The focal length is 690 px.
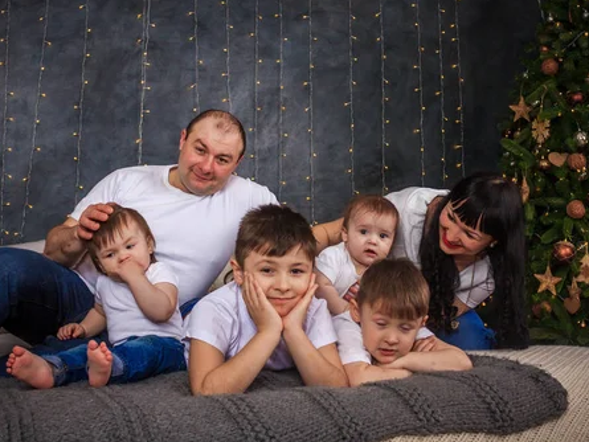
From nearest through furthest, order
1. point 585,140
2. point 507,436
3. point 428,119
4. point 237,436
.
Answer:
point 237,436 < point 507,436 < point 585,140 < point 428,119

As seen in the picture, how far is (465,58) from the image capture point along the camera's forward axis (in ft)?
13.9

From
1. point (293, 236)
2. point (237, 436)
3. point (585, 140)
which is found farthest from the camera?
point (585, 140)

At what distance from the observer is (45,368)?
5.11ft

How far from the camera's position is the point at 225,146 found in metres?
2.15

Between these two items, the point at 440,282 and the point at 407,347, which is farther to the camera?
the point at 440,282

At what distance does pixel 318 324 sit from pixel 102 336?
73 centimetres

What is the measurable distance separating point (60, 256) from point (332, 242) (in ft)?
2.93

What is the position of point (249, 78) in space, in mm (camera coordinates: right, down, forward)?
(-254, -803, 3860)

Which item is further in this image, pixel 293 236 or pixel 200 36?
pixel 200 36

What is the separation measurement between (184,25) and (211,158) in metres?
1.89

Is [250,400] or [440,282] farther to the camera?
[440,282]

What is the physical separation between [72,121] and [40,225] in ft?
1.87

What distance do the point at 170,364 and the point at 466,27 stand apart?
323cm

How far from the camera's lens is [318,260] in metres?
2.18

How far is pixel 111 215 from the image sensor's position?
1.95 m

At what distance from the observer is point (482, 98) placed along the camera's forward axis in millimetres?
4271

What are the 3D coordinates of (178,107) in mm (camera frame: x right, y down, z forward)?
(-636, -618, 3739)

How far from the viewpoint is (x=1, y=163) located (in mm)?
3499

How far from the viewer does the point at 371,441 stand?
1286 mm

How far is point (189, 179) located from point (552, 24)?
2349 millimetres

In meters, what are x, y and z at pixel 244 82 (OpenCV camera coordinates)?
(-0.28, -0.78, 3.85)

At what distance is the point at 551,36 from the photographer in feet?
11.8
